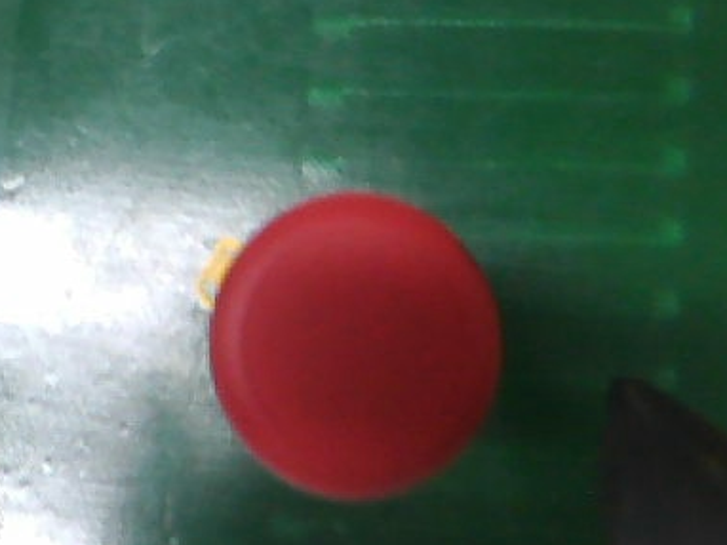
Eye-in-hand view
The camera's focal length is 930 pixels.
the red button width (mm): 43
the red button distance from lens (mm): 135
